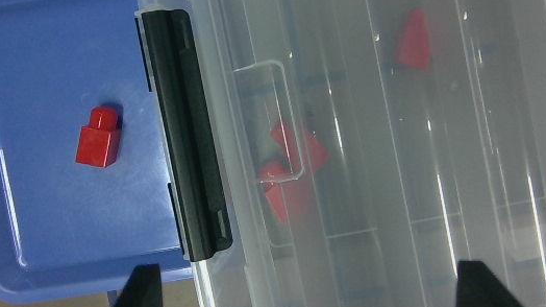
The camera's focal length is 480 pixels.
> How far does the hand need to go straight ahead to be even with the block in m?
About 0.322 metres
> Is the block right of the gripper or left of it?
Left
